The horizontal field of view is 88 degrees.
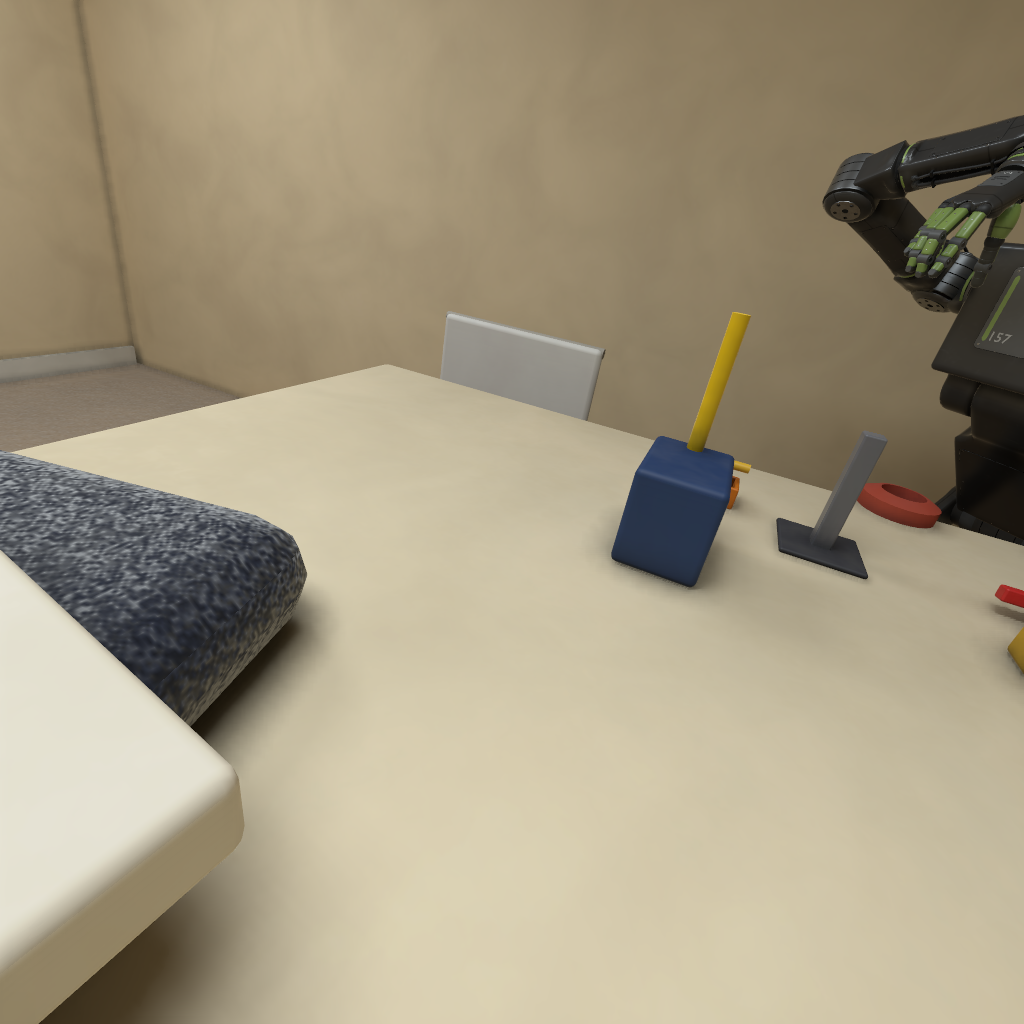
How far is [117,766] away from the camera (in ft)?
0.58

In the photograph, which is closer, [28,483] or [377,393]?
[28,483]

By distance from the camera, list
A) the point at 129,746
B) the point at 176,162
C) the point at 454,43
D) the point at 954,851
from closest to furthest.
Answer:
the point at 129,746
the point at 954,851
the point at 454,43
the point at 176,162

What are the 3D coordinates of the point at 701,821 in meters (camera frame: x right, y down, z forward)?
(0.125, 0.203, 0.348)

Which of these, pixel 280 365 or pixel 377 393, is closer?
pixel 377 393

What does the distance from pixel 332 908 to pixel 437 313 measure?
2258mm

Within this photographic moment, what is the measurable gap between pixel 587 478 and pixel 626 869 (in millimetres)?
581

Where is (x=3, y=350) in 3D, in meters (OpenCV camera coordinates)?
(-2.430, -0.772, 2.531)

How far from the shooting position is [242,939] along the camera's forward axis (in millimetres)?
254

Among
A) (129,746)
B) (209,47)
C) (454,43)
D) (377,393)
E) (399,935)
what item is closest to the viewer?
(129,746)

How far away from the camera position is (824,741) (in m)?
0.43

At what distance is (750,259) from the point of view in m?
1.75

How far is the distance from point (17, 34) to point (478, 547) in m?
3.33

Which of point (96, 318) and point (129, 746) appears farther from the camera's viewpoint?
point (96, 318)

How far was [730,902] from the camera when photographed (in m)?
0.31

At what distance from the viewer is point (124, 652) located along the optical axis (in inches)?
10.91

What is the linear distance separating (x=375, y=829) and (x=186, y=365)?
333.4cm

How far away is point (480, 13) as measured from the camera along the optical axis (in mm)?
1789

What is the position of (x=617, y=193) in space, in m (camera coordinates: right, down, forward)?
(0.364, -1.100, 1.830)

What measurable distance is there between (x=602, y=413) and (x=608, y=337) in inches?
11.55

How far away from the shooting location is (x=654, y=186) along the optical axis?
1780 millimetres

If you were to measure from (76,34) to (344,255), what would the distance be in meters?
1.62

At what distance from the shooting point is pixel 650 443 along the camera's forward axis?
1.04 meters
